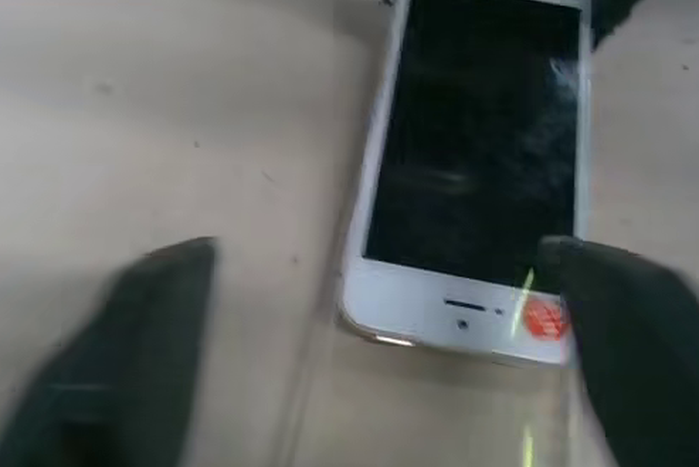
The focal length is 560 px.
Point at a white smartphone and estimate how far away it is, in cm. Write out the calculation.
Location: (477, 162)
Edges: (368, 137), (586, 165)
Apparent size = √((586 − 368)² + (165 − 137)²) = 220 px
True size ≈ 5.3 cm
Depth = focal length × true size ÷ apparent size = 560 × 5.3 ÷ 220 = 13.5 cm
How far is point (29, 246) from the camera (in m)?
0.13
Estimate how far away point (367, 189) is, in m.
0.13
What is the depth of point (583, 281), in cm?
8.9
